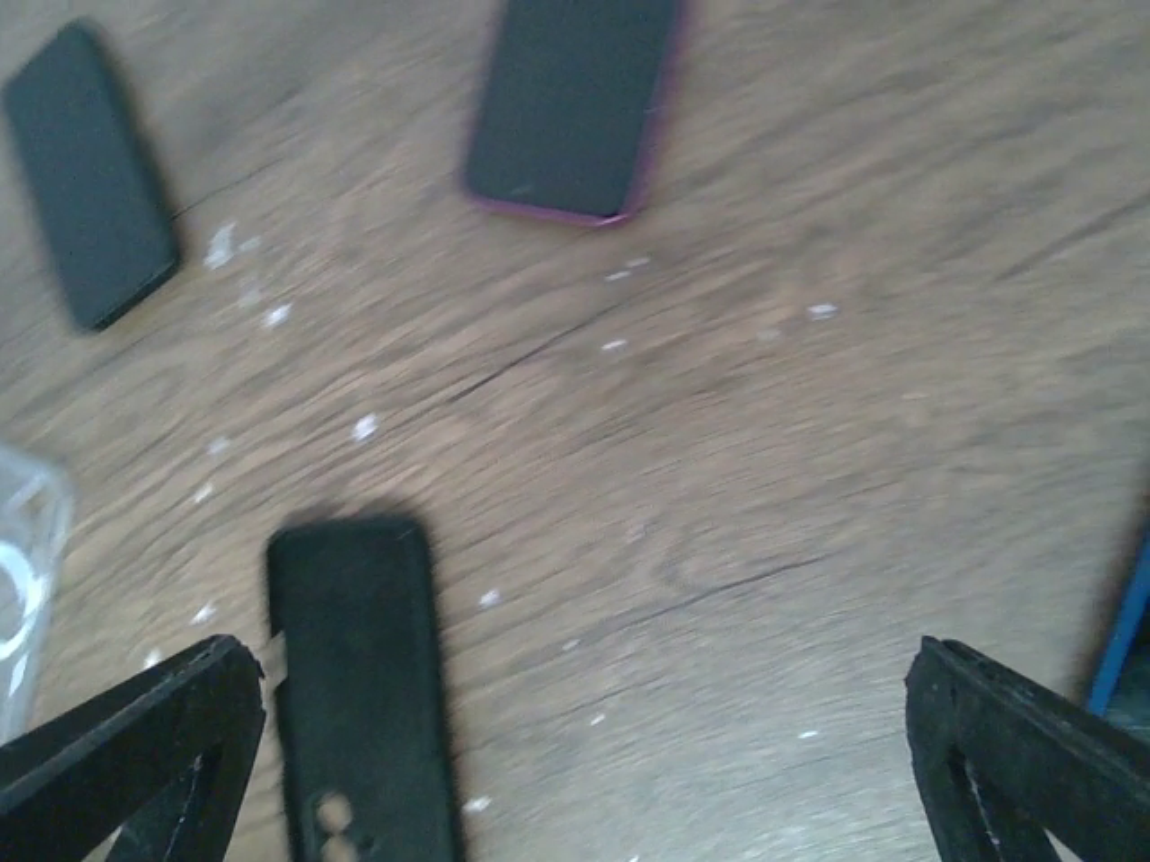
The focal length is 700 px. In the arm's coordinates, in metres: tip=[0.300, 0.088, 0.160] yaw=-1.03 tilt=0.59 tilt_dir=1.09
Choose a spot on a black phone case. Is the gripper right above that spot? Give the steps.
Black phone case: at (362, 719)
Spot straight below the gripper: (730, 556)
Gap right in the picture ~ -0.142 m
Gap up in the picture ~ -0.069 m
Picture right, in the arm's axes = (cos(yaw), sin(yaw)) = (cos(-1.03), sin(-1.03)) = (0.515, -0.857)
Picture up, in the arm's axes = (-sin(yaw), cos(yaw)) = (0.857, 0.515)
Move = gap right * picture right + gap up * picture up = -0.142 * (0.515, -0.857) + (-0.069) * (0.857, 0.515) = (-0.132, 0.086) m
Target = tip + move = (0.300, 0.088) + (-0.132, 0.086) = (0.168, 0.174) m
Length of the move = sqrt((-0.132)**2 + 0.086**2) = 0.158 m
Lined up (within 0.02 m)? 0.158 >= 0.02, so no
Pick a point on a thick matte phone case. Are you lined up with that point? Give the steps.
Thick matte phone case: at (90, 171)
Spot straight below the gripper: (730, 556)
Gap right in the picture ~ -0.294 m
Gap up in the picture ~ 0.172 m
Picture right, in the arm's axes = (cos(yaw), sin(yaw)) = (cos(-1.03), sin(-1.03)) = (0.515, -0.857)
Picture up, in the arm's axes = (-sin(yaw), cos(yaw)) = (0.857, 0.515)
Move = gap right * picture right + gap up * picture up = -0.294 * (0.515, -0.857) + 0.172 * (0.857, 0.515) = (-0.004, 0.341) m
Target = tip + move = (0.300, 0.088) + (-0.004, 0.341) = (0.296, 0.429) m
Length of the move = sqrt((-0.004)**2 + 0.341**2) = 0.341 m
Lined up (within 0.02 m)? 0.341 >= 0.02, so no
